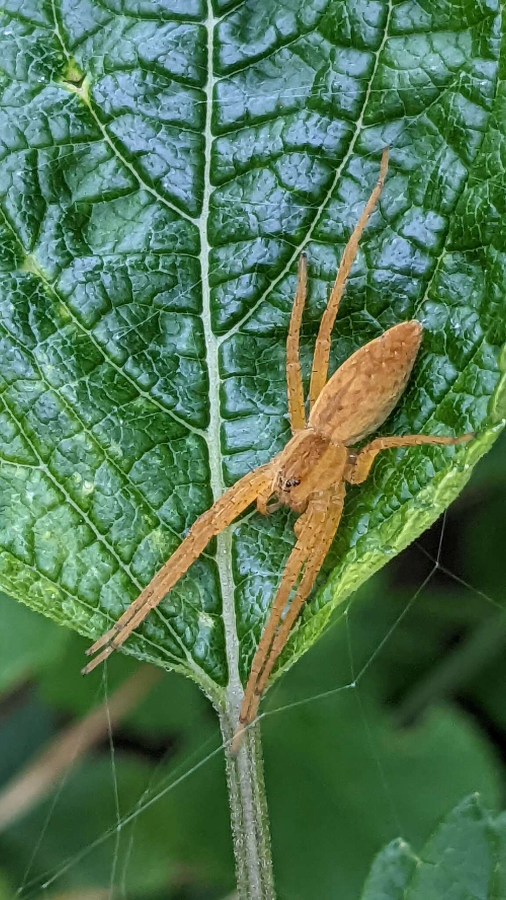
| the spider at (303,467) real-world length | 1.5 inches |
